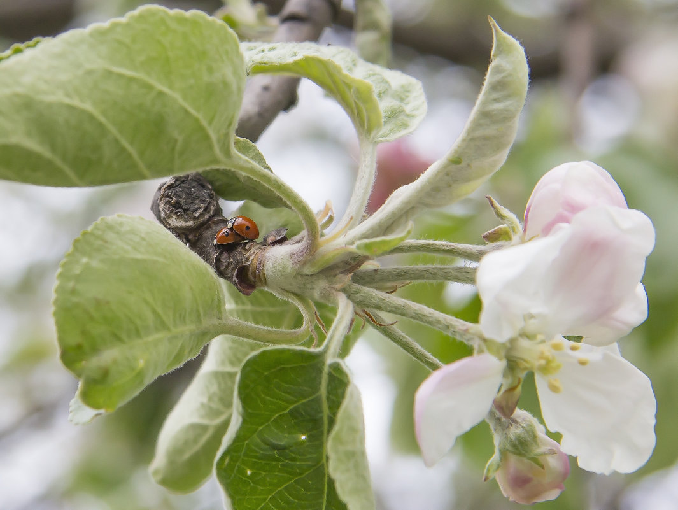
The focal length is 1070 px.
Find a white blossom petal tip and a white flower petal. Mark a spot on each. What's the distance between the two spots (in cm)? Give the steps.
White blossom petal tip: at (600, 409), depth ≈ 16.0 cm
White flower petal: at (570, 279), depth ≈ 15.2 cm
Difference in the image plane ≈ 2.1 cm
Depth difference = 16.0 - 15.2 = 0.8 cm
Total distance = √(difference in the image plane² + depth difference²) = √(2.1² + 0.8²) = 2.2 cm
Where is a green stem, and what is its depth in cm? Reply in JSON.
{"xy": [413, 312], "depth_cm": 15.9}
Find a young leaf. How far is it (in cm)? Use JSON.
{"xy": [469, 144], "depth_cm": 16.8}
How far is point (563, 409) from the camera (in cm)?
16.2
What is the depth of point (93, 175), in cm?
14.6
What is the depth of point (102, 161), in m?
0.145
